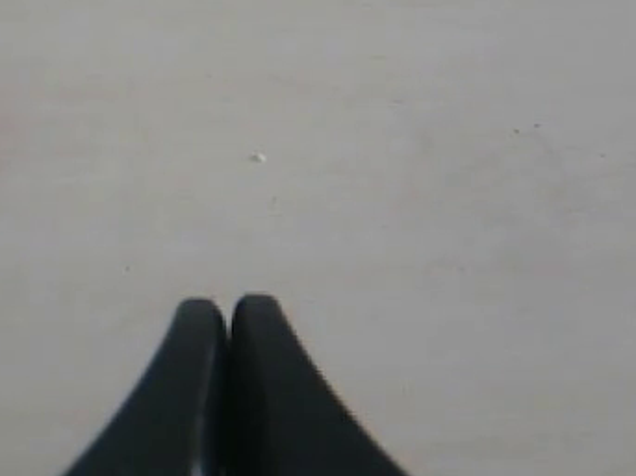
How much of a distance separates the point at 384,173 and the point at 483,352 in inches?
4.05

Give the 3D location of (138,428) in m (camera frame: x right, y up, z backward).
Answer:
(-0.016, -0.017, -0.085)

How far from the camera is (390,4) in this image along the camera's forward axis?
0.53 metres

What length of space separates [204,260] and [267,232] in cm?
3.0

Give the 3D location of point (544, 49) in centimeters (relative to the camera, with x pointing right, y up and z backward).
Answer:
(12.1, 10.1, -49.5)

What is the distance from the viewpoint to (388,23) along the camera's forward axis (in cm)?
51.1

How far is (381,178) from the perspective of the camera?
1.337 feet

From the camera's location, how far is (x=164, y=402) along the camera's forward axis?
9.0 centimetres

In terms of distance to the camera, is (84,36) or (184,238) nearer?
(184,238)

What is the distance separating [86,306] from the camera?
1.125ft

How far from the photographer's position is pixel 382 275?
364 mm

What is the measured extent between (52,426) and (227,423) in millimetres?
224

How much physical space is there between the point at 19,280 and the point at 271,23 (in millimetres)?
226

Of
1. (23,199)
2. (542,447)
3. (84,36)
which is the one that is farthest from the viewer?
(84,36)

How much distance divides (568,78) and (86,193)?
0.820 ft

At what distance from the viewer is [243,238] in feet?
1.23

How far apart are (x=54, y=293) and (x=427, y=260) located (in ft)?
0.48

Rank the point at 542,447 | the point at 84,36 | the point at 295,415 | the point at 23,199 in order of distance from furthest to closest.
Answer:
the point at 84,36 > the point at 23,199 > the point at 542,447 > the point at 295,415

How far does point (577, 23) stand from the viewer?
20.40 inches

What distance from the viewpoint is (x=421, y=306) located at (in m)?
0.35

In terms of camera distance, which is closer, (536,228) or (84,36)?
(536,228)

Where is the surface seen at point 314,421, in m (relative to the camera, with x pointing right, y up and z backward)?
(0.000, -0.017, -0.089)

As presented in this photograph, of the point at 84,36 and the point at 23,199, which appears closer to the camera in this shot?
the point at 23,199
